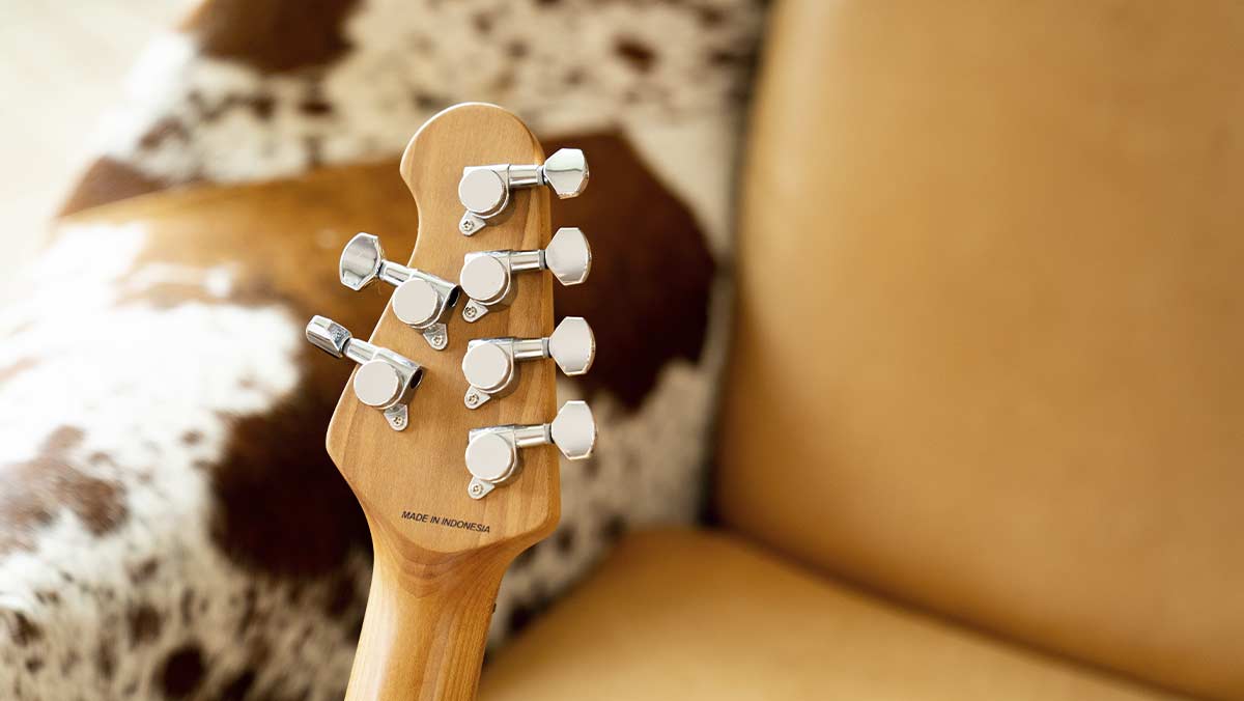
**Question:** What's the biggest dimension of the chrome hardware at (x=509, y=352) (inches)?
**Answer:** About 1.8 in.

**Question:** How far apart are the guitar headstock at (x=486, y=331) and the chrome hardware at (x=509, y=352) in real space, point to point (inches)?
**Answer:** Roughly 0.7 in in a straight line.

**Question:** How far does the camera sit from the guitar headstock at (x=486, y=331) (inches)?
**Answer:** It's 21.7 in away.

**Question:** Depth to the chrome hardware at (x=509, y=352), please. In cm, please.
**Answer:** About 53.8 cm from the camera.

